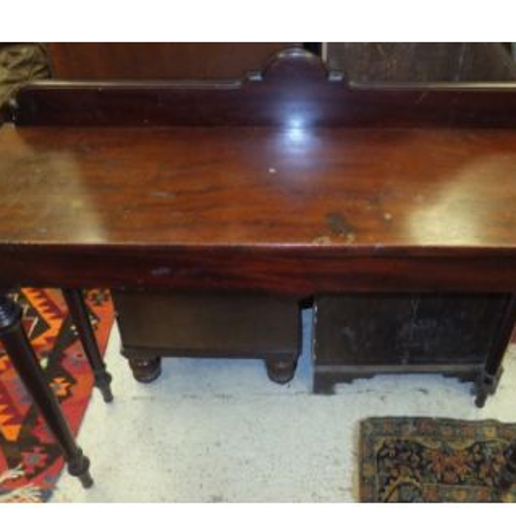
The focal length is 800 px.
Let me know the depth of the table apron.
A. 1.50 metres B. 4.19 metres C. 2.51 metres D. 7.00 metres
A

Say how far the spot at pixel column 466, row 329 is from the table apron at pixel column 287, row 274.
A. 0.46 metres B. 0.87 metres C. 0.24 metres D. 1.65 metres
B

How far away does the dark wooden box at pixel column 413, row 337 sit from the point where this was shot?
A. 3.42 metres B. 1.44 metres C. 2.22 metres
C

